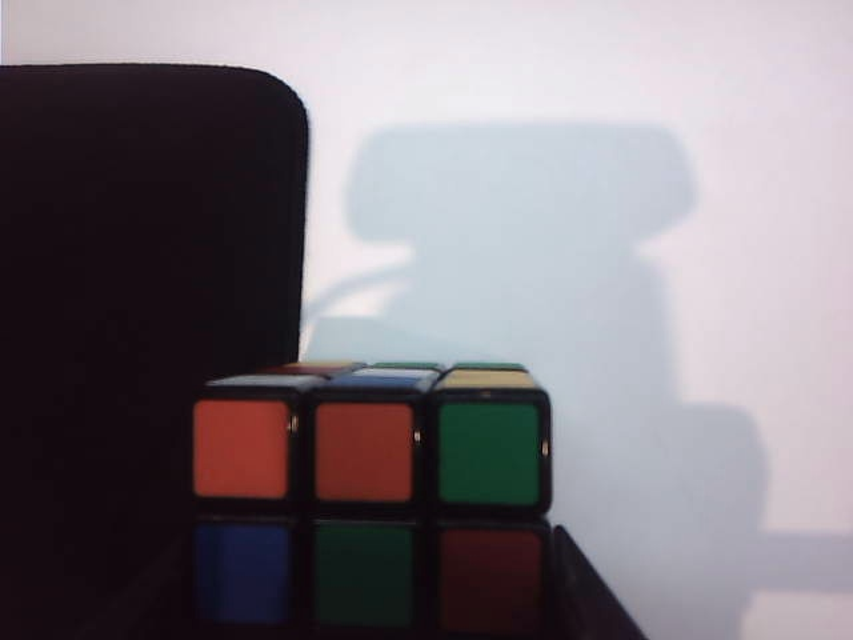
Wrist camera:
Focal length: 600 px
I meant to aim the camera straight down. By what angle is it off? around 5 deg
